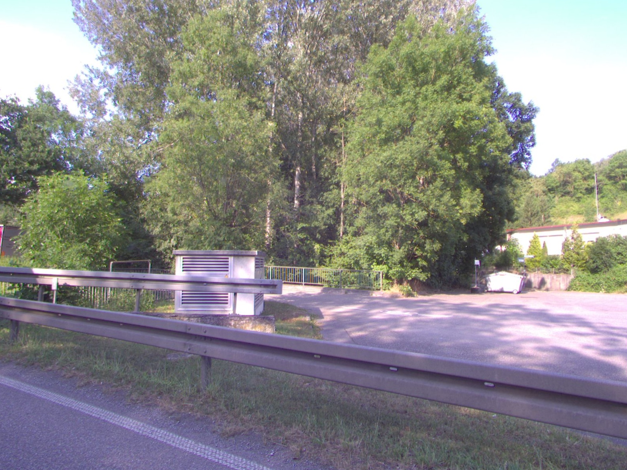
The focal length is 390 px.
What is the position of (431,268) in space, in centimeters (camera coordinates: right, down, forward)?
(692, 189, 2281)

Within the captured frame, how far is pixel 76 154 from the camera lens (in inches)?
1037

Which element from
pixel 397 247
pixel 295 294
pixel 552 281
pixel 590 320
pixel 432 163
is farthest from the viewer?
pixel 552 281

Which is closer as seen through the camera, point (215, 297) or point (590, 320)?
point (215, 297)

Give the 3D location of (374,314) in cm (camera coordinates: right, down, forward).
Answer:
(214, 271, 1372)

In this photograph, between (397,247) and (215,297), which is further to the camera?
(397,247)

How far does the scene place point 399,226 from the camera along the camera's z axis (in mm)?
19851

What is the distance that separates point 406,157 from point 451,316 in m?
7.26

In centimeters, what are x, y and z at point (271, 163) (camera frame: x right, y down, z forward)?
(-137, -226, 1287)

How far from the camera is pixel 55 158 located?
74.5 feet

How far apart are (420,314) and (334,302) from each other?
13.6ft

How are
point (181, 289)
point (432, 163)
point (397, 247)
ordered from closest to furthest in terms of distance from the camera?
point (181, 289)
point (432, 163)
point (397, 247)

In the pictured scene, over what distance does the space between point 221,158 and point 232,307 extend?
5.57 m

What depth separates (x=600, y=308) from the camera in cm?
1685

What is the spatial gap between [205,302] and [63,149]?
22.0 meters

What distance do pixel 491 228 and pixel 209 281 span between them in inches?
926

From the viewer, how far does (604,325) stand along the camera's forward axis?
12.1 m

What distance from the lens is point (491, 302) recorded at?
62.9 ft

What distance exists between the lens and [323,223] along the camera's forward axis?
29487 millimetres

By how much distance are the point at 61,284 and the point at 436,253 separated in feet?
61.5

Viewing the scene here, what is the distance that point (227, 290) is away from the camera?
821 centimetres

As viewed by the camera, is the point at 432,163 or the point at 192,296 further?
the point at 432,163

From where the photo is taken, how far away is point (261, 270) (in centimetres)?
1152
